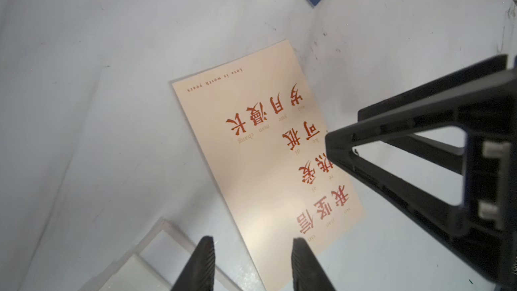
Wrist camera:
After a 50 millimetres push forward along its pointing axis, is the end effector still shy of the card @ (257, 122)? Return a boolean. Answer: True
For the fingers to point straight at the card @ (257, 122), how much horizontal and vertical travel is needed? Answer: 2 millimetres to the left; 18 millimetres up.
